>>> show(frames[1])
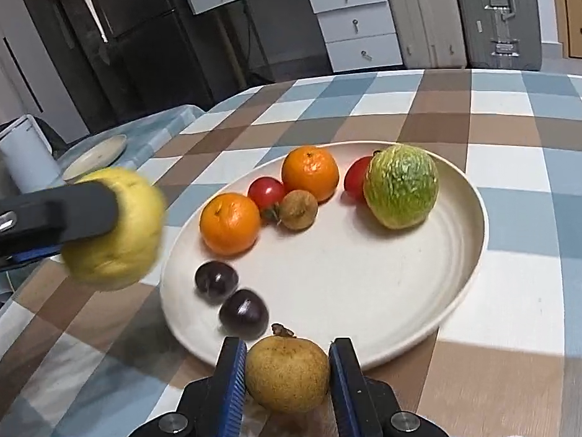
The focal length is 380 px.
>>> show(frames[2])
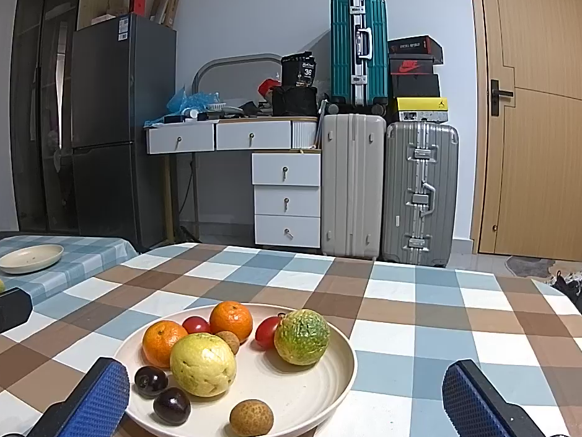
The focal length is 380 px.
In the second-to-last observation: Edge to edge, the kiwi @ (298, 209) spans 1.0 in.
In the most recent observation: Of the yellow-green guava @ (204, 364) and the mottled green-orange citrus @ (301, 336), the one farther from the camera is the mottled green-orange citrus.
